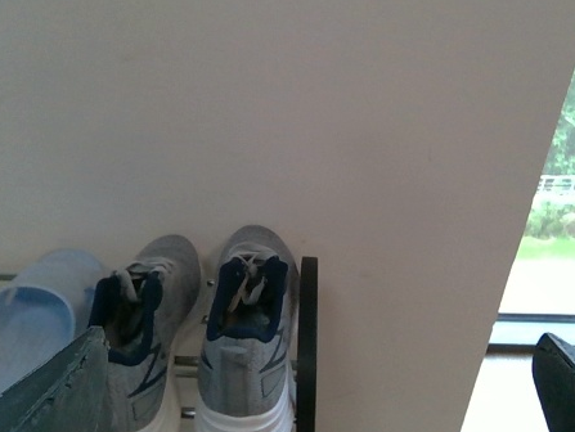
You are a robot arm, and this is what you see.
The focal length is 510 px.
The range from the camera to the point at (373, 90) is 53 centimetres.
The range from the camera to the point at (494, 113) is 54 centimetres.
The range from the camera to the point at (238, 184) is 59 centimetres.
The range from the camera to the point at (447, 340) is 70 centimetres.
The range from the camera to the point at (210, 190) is 59 centimetres.
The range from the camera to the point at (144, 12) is 50 centimetres.
